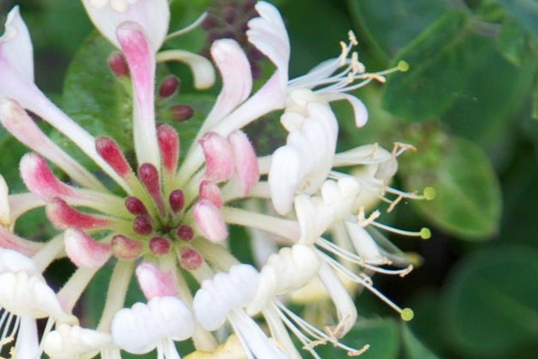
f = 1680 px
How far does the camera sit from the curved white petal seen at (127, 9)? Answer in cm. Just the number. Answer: 21.3
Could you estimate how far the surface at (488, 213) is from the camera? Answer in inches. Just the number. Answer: 11.0
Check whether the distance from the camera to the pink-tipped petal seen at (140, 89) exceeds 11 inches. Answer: nope
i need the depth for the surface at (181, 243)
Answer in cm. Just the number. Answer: 22.0
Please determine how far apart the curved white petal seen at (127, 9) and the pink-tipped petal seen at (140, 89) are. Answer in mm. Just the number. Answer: 11
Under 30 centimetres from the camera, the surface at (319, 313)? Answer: yep
